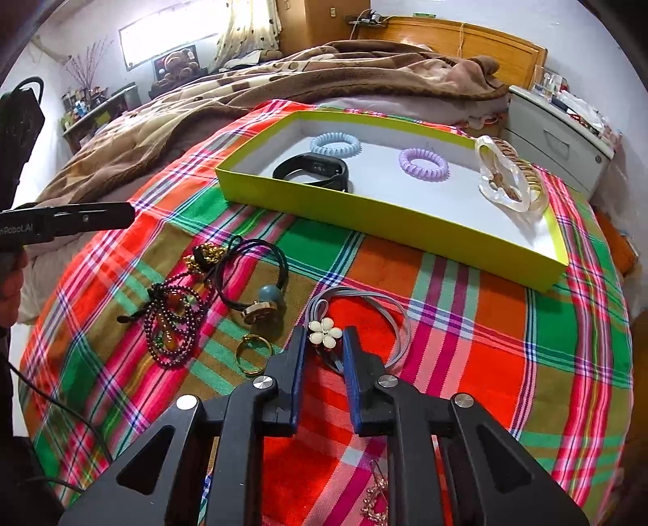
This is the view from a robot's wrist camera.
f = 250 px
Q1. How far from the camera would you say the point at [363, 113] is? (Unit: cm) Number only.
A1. 31.0

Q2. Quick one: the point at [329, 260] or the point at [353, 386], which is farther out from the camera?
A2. point at [329, 260]

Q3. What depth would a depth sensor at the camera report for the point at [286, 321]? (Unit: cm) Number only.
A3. 13.3

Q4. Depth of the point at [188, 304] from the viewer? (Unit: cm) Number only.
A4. 14.3

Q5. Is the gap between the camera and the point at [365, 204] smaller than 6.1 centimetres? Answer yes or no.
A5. No.

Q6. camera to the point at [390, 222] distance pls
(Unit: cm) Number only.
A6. 14.8

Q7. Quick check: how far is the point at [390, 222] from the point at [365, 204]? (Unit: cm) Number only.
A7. 1.9

